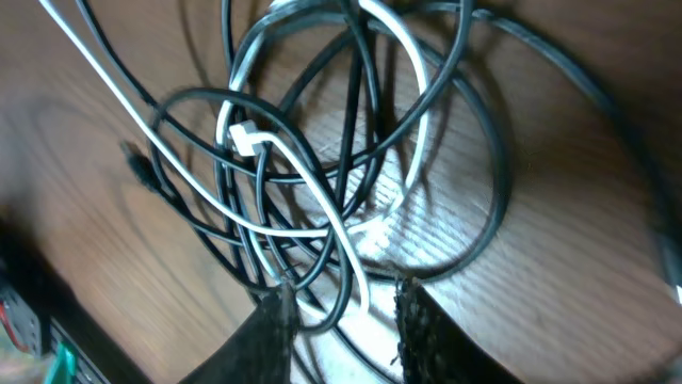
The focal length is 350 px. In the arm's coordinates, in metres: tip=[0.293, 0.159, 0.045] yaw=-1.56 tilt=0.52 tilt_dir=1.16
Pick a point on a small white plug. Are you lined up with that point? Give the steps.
Small white plug: at (249, 148)
Spot straight below the gripper: (404, 245)
Offset right in the image ≈ -0.062 m
Offset up in the image ≈ 0.039 m
Image right, in the arm's axes = (cos(yaw), sin(yaw)) = (cos(-1.56), sin(-1.56)) = (0.011, -1.000)
Image up, in the arm's axes = (-sin(yaw), cos(yaw)) = (1.000, 0.011)
Move = offset right * image right + offset up * image up = -0.062 * (0.011, -1.000) + 0.039 * (1.000, 0.011) = (0.038, 0.062) m
Target = tip + move = (0.293, 0.159) + (0.038, 0.062) = (0.331, 0.221) m
Distance to move = sqrt(0.038^2 + 0.062^2) = 0.073 m
Lined up (within 0.02 m)? 0.073 >= 0.02, so no
